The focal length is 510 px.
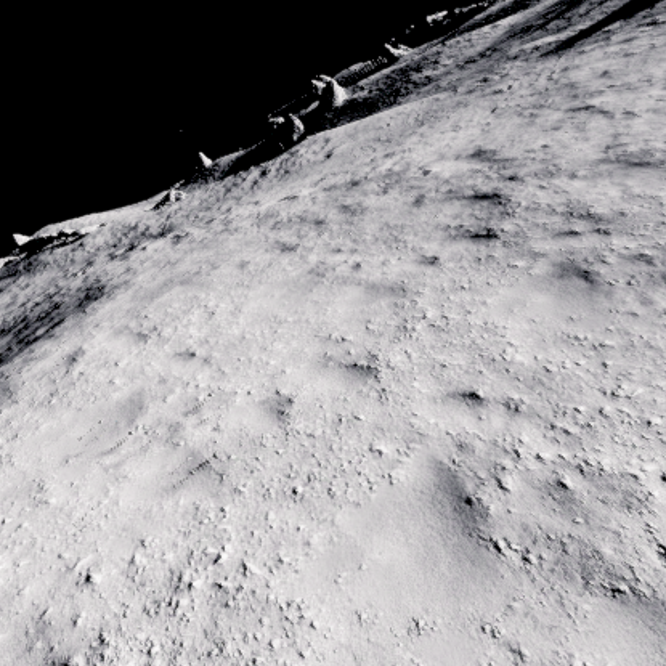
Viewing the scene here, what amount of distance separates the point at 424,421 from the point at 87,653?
11.3ft

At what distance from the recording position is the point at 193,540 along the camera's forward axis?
421 cm

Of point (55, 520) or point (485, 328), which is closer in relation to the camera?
point (55, 520)

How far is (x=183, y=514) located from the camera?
4.51m

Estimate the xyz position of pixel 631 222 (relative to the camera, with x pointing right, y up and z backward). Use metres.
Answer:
(4.18, 1.50, -7.81)

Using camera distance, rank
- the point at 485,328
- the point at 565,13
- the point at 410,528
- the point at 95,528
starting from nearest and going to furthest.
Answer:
the point at 410,528 < the point at 95,528 < the point at 485,328 < the point at 565,13

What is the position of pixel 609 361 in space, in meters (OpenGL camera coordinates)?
(2.70, -0.32, -5.26)

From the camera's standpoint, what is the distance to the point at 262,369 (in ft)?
21.8

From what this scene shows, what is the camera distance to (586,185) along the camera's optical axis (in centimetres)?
963

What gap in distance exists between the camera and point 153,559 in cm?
406

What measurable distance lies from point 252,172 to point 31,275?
47.1ft

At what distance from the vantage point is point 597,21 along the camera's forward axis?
28866mm

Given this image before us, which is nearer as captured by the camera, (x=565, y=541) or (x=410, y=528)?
(x=565, y=541)

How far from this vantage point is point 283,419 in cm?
555

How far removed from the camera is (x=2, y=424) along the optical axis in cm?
642

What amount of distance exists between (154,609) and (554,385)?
4095mm

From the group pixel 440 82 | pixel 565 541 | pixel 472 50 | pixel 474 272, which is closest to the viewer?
pixel 565 541

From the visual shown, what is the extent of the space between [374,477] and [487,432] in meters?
1.11

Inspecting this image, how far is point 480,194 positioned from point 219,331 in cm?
626

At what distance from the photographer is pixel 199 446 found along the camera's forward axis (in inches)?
213

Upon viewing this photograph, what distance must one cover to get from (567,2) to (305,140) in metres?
22.9

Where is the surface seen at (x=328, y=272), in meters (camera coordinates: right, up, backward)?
(-0.12, 1.02, -9.29)

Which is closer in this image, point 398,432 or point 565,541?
point 565,541
